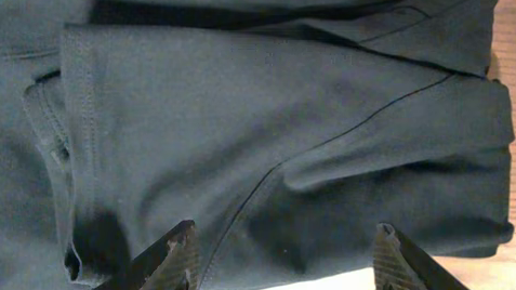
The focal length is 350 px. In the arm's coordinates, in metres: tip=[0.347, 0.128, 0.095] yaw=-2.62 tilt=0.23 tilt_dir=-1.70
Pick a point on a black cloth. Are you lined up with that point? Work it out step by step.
Black cloth: at (264, 102)
Spot straight below the gripper: (264, 150)
Offset right in the image ≈ 0.001 m
Offset up in the image ≈ 0.025 m
Image right, in the arm's axes = (cos(yaw), sin(yaw)) = (cos(-2.62), sin(-2.62)) = (-0.867, -0.498)
Image up, in the arm's axes = (-sin(yaw), cos(yaw)) = (0.498, -0.867)
Move = offset right × image right + offset up × image up = 0.001 × (-0.867, -0.498) + 0.025 × (0.498, -0.867) = (0.012, -0.022) m
Goal = tip + move = (0.347, 0.128) + (0.012, -0.022) = (0.359, 0.106) m
Length of the move = √(0.012² + (-0.022)²) = 0.025 m
Lined up (within 0.02 m)? 0.025 ≥ 0.02, so no
